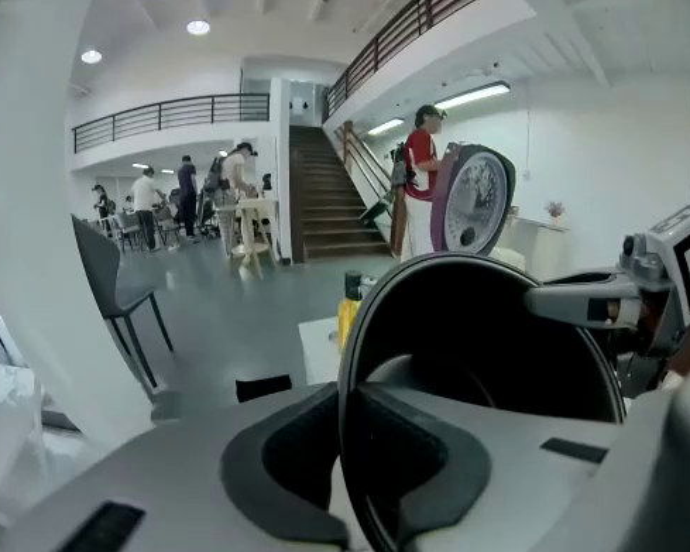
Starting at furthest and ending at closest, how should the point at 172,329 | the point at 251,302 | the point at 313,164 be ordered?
the point at 313,164 → the point at 251,302 → the point at 172,329

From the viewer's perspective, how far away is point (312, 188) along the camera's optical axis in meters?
3.339

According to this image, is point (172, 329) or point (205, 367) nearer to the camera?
point (205, 367)

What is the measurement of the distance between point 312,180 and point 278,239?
164.8cm

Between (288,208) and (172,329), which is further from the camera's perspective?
(288,208)

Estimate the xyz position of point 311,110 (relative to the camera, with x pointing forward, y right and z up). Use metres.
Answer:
(4.769, -0.892, 4.360)

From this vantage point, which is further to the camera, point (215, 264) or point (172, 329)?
point (215, 264)

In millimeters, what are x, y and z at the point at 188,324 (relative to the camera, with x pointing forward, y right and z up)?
(1346, -1157, -352)

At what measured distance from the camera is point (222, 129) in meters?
3.913

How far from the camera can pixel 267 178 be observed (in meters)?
2.809

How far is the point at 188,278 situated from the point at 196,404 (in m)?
1.696

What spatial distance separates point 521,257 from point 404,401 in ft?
9.184

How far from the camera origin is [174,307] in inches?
60.06

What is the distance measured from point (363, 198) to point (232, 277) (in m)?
2.454

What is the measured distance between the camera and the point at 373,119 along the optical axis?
3616mm

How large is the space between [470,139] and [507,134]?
0.600m

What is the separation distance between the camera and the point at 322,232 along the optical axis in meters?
2.846

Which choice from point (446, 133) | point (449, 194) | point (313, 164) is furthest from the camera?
point (313, 164)

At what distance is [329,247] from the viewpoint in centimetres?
269.4

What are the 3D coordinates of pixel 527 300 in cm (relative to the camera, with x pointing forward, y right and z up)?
(15.2, 15.9, -2.1)

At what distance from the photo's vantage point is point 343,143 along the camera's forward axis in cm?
388.3

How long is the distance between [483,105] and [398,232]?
2298 millimetres

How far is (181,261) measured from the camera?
2.480 meters
